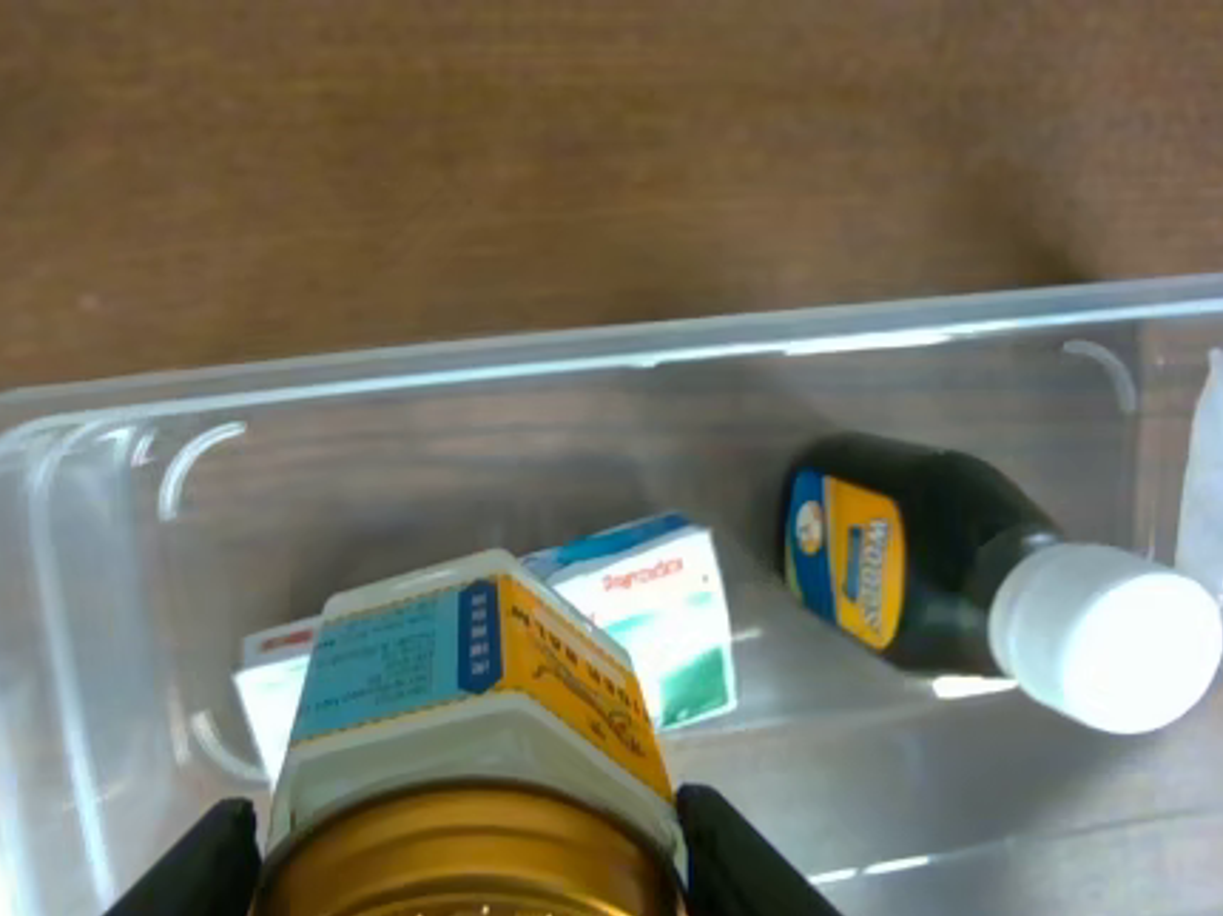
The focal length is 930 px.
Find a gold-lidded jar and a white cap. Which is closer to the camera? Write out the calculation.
Gold-lidded jar: pixel (467, 906), depth ~ 6.9 cm
White cap: pixel (1107, 627), depth ~ 15.4 cm
Comparison: 6.9 < 15.4
Closer: gold-lidded jar
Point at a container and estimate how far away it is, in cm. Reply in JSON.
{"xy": [146, 513], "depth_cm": 24.3}
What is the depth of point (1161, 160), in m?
0.26
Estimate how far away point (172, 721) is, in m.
0.26
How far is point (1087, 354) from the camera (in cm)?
27.1
